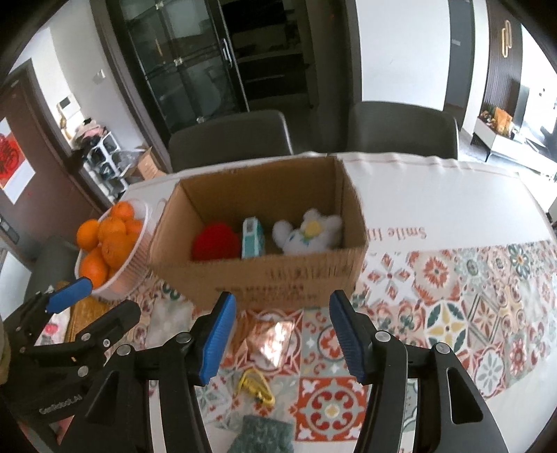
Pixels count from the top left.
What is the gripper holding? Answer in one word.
Nothing
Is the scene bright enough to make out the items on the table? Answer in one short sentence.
Yes, the scene is well lit and the items on the table are easy to see.
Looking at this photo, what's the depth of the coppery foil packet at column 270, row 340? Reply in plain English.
Roughly 26.1 cm from the viewpoint.
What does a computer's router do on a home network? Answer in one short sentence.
A router passes data between the devices on the home network and the internet.
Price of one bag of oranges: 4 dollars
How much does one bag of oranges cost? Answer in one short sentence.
One bag of oranges costs 4 dollars.
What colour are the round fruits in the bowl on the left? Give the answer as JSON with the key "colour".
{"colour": "orange"}
